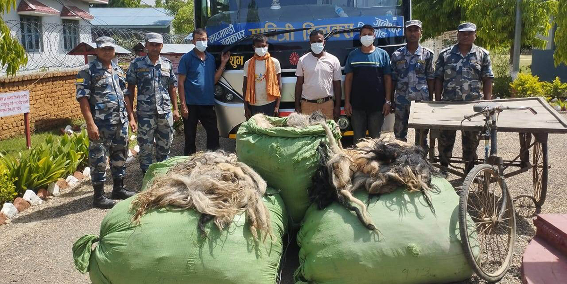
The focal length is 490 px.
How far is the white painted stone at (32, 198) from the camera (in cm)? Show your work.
Endpoints: (25, 191), (41, 203)
Actual size: about 21.8 cm
Size in pixels = sqrt((41 - 25)^2 + (203 - 191)^2) = 20 px
Depth = focal length * actual size / size in pixels = 490 * 21.8 / 20 = 534.1 cm
